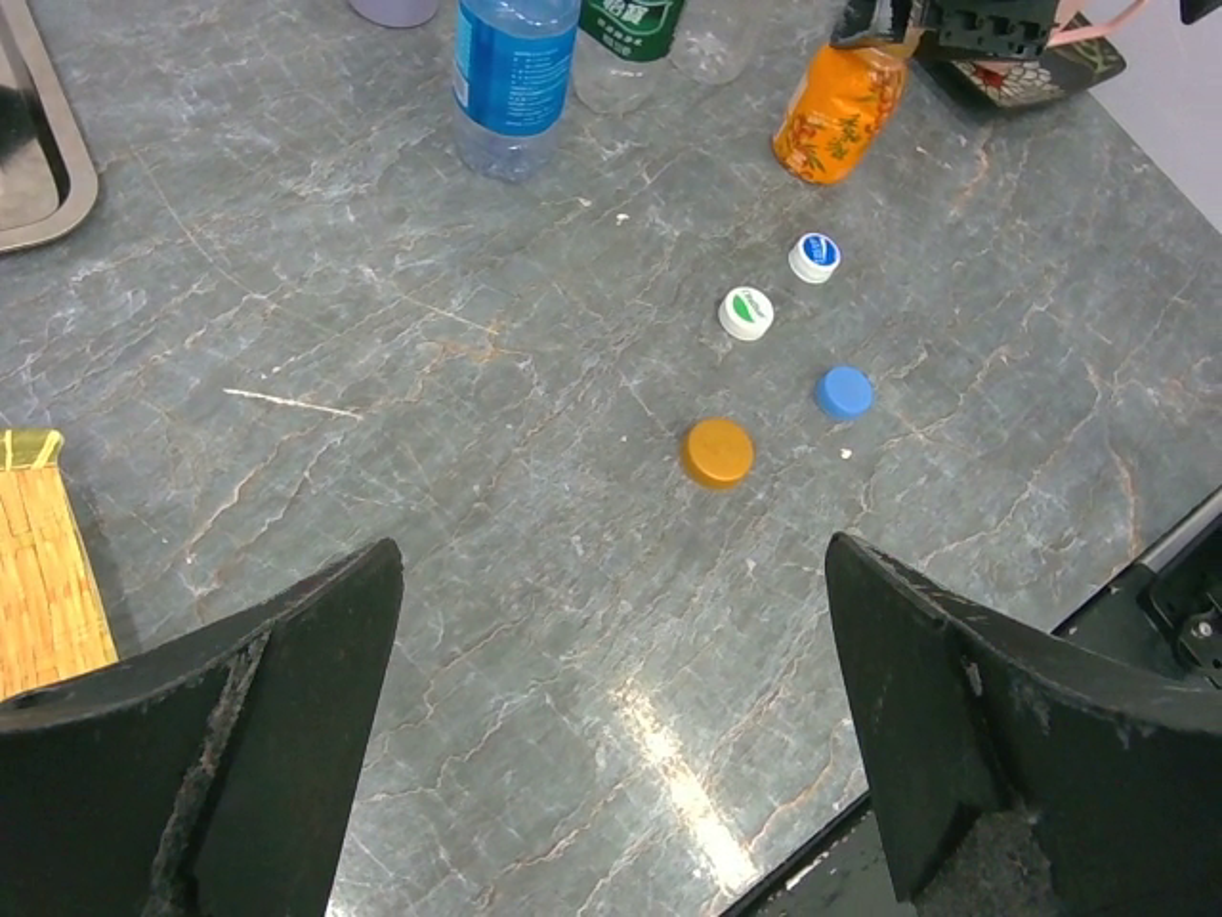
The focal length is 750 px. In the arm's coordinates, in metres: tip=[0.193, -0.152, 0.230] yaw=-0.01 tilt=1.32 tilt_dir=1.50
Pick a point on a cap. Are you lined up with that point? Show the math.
Cap: at (842, 392)
Going straight down, the gripper lands at: (508, 700)
Offset right in the image ≈ 0.188 m
Offset up in the image ≈ 0.181 m
Image right, in the arm's axes = (cos(yaw), sin(yaw)) = (cos(-0.01), sin(-0.01)) = (1.000, -0.010)
Image up, in the arm's axes = (-sin(yaw), cos(yaw)) = (0.010, 1.000)
Move = offset right × image right + offset up × image up = 0.188 × (1.000, -0.010) + 0.181 × (0.010, 1.000) = (0.190, 0.179) m
Target = tip + move = (0.193, -0.152) + (0.190, 0.179) = (0.383, 0.027) m
Length of the move = √(0.190² + 0.179²) = 0.261 m
Lined up (within 0.02 m)? 0.261 ≥ 0.02, so no
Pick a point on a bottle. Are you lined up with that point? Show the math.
Bottle: at (510, 42)
Going straight down, the gripper lands at: (508, 700)
Offset right in the image ≈ -0.028 m
Offset up in the image ≈ 0.298 m
Image right, in the arm's axes = (cos(yaw), sin(yaw)) = (cos(-0.01), sin(-0.01)) = (1.000, -0.010)
Image up, in the arm's axes = (-sin(yaw), cos(yaw)) = (0.010, 1.000)
Move = offset right × image right + offset up × image up = -0.028 × (1.000, -0.010) + 0.298 × (0.010, 1.000) = (-0.025, 0.298) m
Target = tip + move = (0.193, -0.152) + (-0.025, 0.298) = (0.168, 0.146) m
Length of the move = √((-0.025)² + 0.298²) = 0.299 m
Lined up (within 0.02 m)? 0.299 ≥ 0.02, so no
